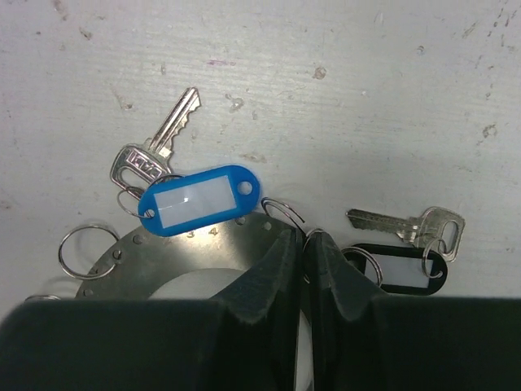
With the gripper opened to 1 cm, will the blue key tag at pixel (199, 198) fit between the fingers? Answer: no
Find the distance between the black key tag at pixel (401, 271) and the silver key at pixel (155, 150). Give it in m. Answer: 0.120 m
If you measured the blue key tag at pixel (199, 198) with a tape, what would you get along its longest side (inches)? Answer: 2.0 in
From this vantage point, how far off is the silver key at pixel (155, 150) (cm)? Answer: 14.9 cm
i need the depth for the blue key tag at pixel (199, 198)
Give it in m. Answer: 0.146 m
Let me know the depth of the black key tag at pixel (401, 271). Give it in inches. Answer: 6.3 in
